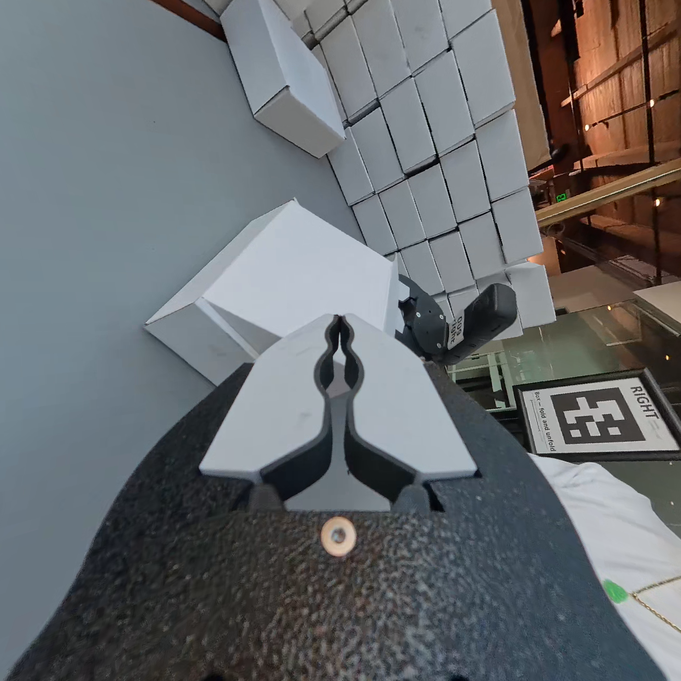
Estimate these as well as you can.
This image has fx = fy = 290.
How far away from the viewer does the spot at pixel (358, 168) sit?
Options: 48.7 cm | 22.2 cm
48.7 cm
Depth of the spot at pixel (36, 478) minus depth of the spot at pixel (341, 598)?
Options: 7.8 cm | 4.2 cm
7.8 cm
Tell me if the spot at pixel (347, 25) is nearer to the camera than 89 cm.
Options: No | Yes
Yes
